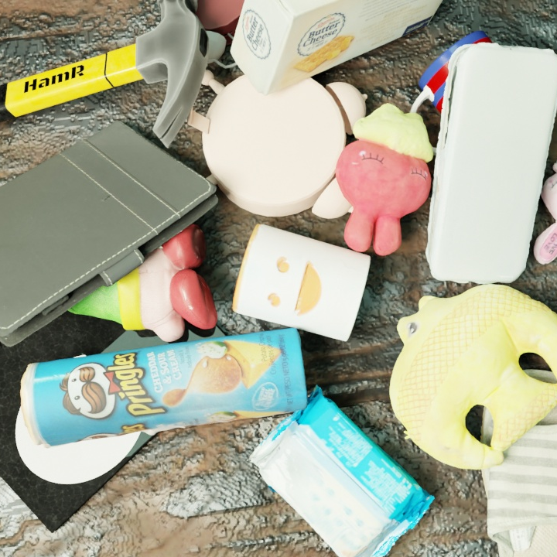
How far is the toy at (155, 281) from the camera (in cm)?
61.2
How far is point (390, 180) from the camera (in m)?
0.605
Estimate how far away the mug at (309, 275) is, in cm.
63.2
